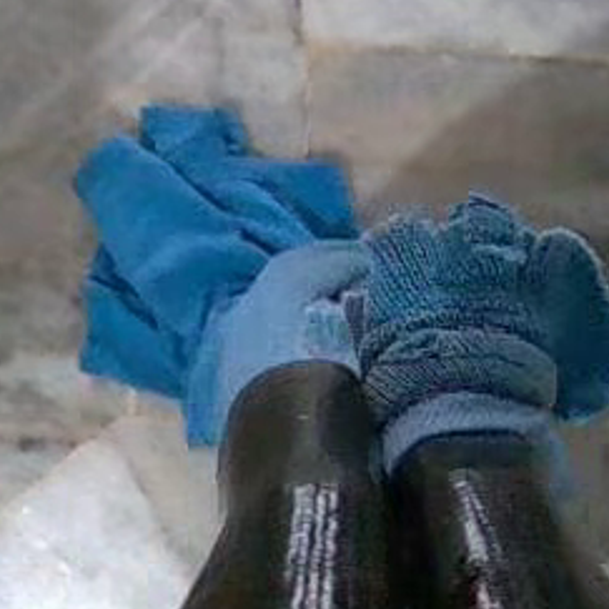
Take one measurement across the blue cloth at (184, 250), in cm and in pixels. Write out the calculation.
Physical span: about 17.1 cm
Edges: (99, 374), (251, 153)
Span in pixels = sqrt((251 - 99)^2 + (374 - 153)^2) = 268 px
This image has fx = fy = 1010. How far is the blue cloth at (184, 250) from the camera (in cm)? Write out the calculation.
Depth = focal length * physical span / span in pixels = 1010 * 17.1 / 268 = 64.4 cm
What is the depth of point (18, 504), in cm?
66.9
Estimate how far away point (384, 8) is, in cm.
64.2
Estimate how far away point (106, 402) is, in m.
0.662
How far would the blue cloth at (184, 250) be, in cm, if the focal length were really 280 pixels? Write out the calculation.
Depth = focal length * physical span / span in pixels = 280 * 17.1 / 268 = 17.9 cm
